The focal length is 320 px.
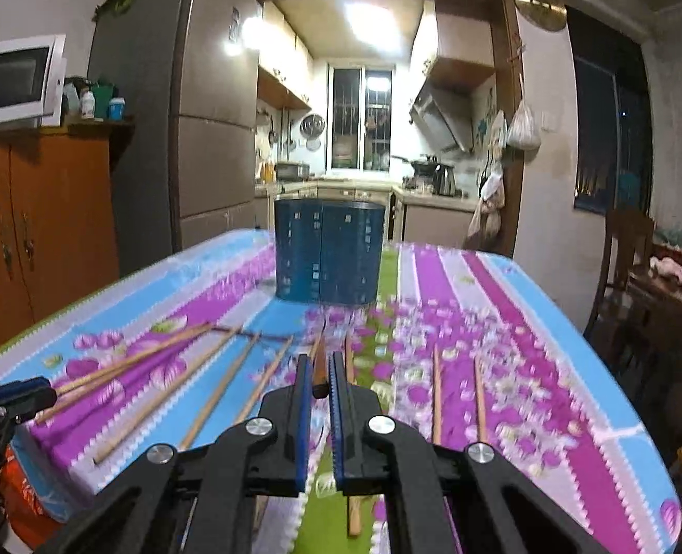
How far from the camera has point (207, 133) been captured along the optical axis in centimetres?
100.9

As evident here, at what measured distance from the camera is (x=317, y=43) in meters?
2.688

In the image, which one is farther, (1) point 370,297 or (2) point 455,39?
(2) point 455,39

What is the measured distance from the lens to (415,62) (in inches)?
96.62

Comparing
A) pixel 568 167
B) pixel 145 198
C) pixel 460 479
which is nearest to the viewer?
pixel 460 479

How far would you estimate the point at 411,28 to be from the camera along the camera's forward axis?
2.206m

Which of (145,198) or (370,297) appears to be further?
(145,198)

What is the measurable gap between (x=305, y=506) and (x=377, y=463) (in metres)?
0.135

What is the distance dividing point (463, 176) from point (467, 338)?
237.9cm

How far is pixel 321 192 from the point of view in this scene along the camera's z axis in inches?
128.32

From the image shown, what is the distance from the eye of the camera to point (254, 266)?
0.591 m

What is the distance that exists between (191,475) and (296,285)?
0.385 m

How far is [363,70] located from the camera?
322.5 cm

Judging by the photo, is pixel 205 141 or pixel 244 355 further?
pixel 205 141

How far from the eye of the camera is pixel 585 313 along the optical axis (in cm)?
153.8

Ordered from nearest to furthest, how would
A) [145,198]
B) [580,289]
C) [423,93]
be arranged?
[145,198], [580,289], [423,93]

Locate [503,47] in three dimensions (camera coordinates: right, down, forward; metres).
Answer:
(0.919, -1.268, 1.241)

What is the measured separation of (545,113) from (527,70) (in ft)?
0.796

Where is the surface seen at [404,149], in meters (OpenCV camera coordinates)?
(0.748, -1.479, 3.467)

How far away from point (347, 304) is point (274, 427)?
0.364 meters

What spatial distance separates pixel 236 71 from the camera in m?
1.085

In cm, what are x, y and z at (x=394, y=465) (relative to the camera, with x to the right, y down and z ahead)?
(1.3, 4.4, 6.5)

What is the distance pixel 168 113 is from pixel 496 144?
1531mm
